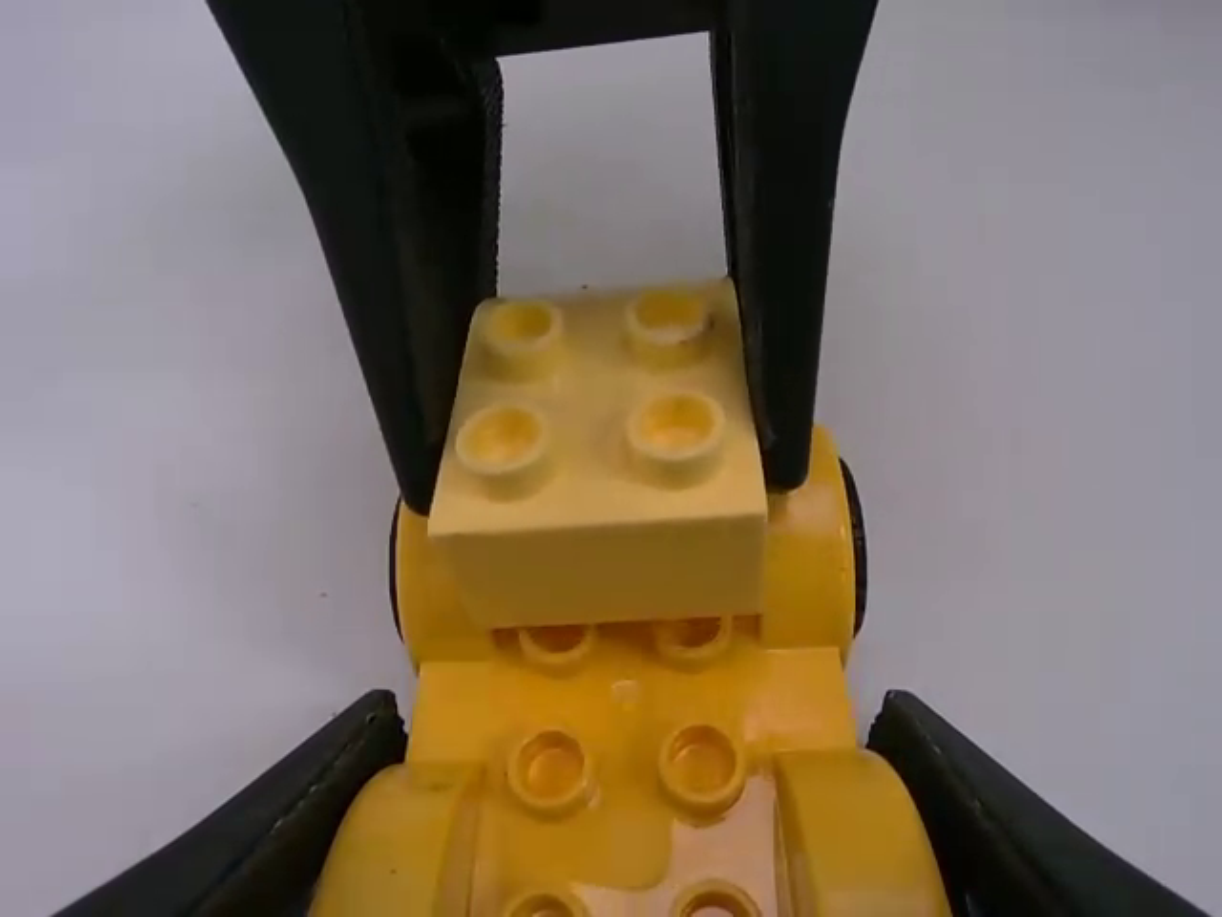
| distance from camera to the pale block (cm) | 7.7 |
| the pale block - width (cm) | 3.4 |
